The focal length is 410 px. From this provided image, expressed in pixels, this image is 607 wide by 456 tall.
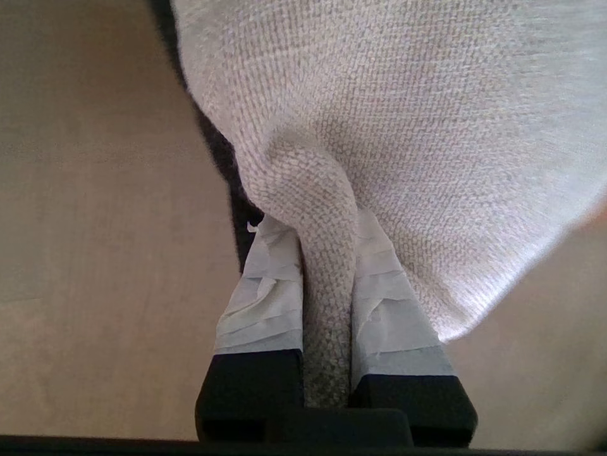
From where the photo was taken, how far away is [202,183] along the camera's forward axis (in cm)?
36.0

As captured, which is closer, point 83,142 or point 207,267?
point 83,142

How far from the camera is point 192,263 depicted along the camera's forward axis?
383 millimetres

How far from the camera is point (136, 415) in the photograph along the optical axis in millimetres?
399

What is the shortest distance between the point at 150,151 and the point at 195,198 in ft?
0.195

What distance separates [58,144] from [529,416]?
1161mm

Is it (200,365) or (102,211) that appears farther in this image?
(200,365)

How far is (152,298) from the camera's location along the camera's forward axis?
0.369 m

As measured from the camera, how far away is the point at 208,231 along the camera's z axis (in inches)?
15.04

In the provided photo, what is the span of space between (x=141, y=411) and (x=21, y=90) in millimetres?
312

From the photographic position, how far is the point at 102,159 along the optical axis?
302 millimetres

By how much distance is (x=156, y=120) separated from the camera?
31.1 centimetres

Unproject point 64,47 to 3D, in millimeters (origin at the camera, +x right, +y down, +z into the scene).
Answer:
(-157, -119, 260)

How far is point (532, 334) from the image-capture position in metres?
0.870

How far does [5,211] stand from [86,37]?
0.133m

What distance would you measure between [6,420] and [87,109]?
265 mm

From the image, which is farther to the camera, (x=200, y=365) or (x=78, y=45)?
(x=200, y=365)

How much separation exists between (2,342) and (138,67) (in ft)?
0.770

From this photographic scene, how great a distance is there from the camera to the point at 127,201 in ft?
1.065

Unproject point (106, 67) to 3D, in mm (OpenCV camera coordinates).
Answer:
(-137, -112, 277)

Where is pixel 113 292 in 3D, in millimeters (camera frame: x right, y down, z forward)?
(-164, 56, 344)
